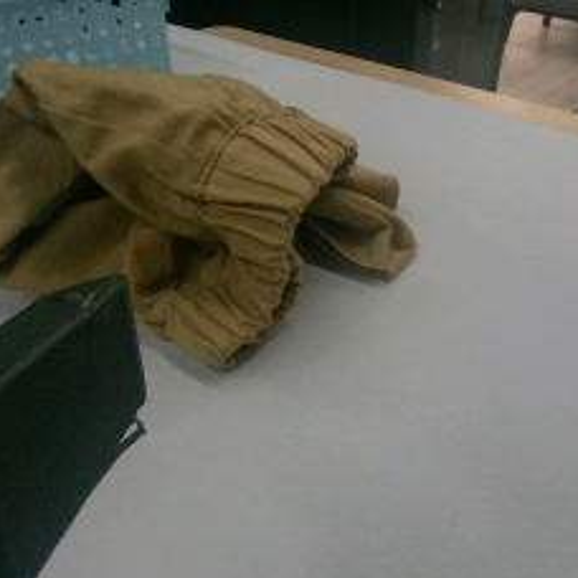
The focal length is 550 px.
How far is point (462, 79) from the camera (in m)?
1.906
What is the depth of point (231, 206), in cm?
20.1
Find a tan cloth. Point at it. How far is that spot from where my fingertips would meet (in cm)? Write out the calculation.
Where the fingertips would meet: pixel (412, 336), depth ≈ 11.2 cm
Tan cloth: pixel (158, 178), depth ≈ 20.1 cm
Forward = object depth - fingertip depth = 20.1 - 11.2 = 8.9 cm
Right of the fingertips ≈ -8.6 cm
Down from the fingertips ≈ -5.2 cm
Distance = sqrt(forward^2 + right^2 + down^2) = sqrt(8.9^2 + (-8.6)^2 + (-5.2)^2) = 13.4 cm
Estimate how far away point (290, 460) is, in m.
0.187
